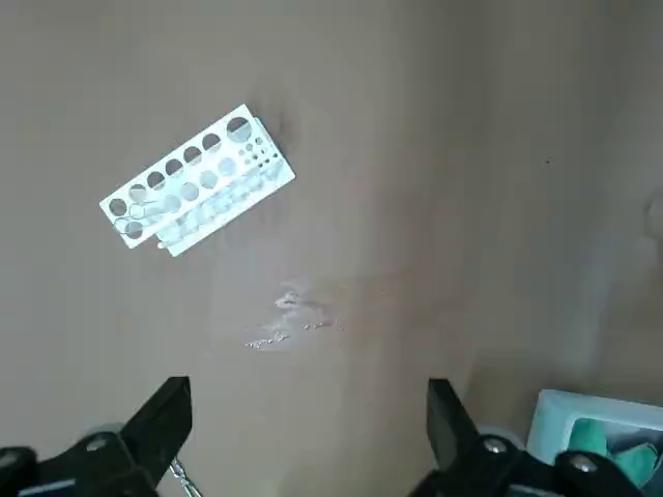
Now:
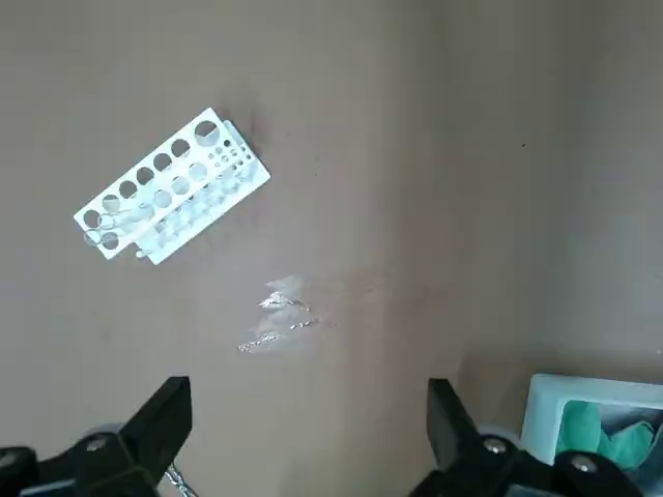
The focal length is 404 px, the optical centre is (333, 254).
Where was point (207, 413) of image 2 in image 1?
[214, 408]
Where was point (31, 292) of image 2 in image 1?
[47, 276]
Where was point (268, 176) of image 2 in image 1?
[293, 176]
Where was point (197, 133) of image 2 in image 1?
[228, 128]
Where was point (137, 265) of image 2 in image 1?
[156, 257]
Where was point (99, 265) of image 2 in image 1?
[120, 255]
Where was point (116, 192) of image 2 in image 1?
[144, 182]
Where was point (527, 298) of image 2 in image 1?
[541, 313]
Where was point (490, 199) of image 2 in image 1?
[510, 212]
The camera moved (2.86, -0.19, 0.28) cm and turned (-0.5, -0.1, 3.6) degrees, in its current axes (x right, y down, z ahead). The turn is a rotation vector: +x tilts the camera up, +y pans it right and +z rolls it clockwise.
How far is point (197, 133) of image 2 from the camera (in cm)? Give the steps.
Match in image 1: (228, 128)
Lens distortion: small
Corrected for the turn = (228, 128) rotated by (0.5, 0.1, -3.6) degrees = (221, 131)
Disparity in x = 221 − 197 = 24 px
Pixels from centre = 221 − 333 = -112 px
Depth = (focal length × move right − pixels from centre × move ahead) ÷ disparity = (404 × 2.86 − (-112) × 0.28) ÷ 24 = (1155.44 − (-31.36)) ÷ 24 = 1186.8 ÷ 24 = 49.4 cm
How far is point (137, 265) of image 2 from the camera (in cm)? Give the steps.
Match in image 1: (156, 257)
Lens distortion: small
Corrected for the turn = (156, 257) rotated by (0.5, 0.1, -3.6) degrees = (157, 265)
Disparity in x = 157 − 137 = 20 px
Pixels from centre = 157 − 333 = -176 px
Depth = (focal length × move right − pixels from centre × move ahead) ÷ disparity = (404 × 2.86 − (-176) × 0.28) ÷ 20 = (1155.44 − (-49.28)) ÷ 20 = 1204.72 ÷ 20 = 60.2 cm
